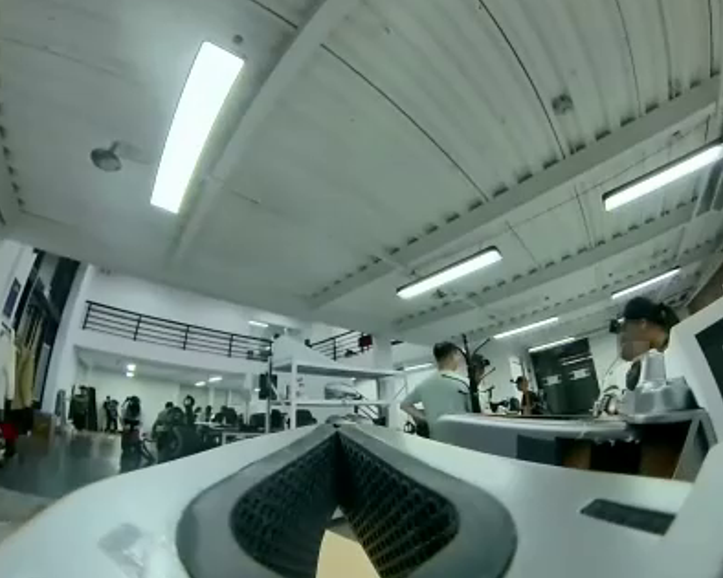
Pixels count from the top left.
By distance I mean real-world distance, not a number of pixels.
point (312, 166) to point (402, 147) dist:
0.6 metres
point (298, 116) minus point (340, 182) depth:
-0.5 metres
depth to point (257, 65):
1.1 metres
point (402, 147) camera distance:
1.6 metres
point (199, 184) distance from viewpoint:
1.7 metres
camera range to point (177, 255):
2.2 metres
